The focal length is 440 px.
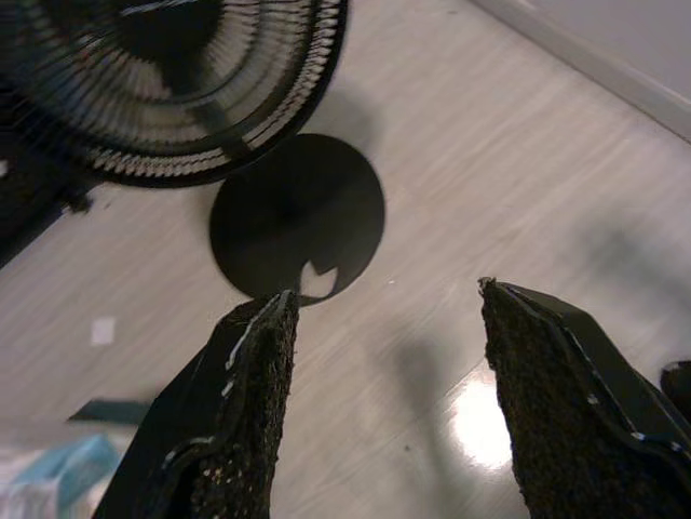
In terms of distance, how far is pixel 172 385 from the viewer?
70mm

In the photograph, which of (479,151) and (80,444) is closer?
(80,444)

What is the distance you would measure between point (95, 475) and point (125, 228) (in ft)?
2.051

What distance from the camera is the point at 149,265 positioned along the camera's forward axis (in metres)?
0.829

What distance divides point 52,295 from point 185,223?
0.301 metres

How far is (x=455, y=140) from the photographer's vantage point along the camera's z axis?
2.458 ft

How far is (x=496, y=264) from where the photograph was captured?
670 mm

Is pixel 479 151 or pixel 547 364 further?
pixel 479 151

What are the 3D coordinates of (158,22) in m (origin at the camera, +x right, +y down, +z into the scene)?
(-0.154, -0.193, 0.352)

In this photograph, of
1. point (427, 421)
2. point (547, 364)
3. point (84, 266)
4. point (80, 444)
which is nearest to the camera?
point (547, 364)

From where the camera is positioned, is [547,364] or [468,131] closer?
[547,364]

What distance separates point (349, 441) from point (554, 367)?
2.045 feet

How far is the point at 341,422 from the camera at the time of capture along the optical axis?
656mm

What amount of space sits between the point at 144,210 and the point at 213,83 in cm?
52.6

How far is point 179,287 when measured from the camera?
0.804 m

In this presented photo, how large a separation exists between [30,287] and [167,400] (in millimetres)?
1004

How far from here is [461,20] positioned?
2.681 feet

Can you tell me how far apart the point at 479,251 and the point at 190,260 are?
0.511 metres

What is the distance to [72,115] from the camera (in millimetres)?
377

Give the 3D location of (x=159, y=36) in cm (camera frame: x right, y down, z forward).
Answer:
(-15.7, -18.7, 36.2)

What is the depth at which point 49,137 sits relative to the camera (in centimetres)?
37.0

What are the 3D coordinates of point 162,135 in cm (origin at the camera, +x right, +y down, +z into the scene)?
(-18.2, -12.3, 42.8)

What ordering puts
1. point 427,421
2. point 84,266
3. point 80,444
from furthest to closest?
1. point 84,266
2. point 427,421
3. point 80,444
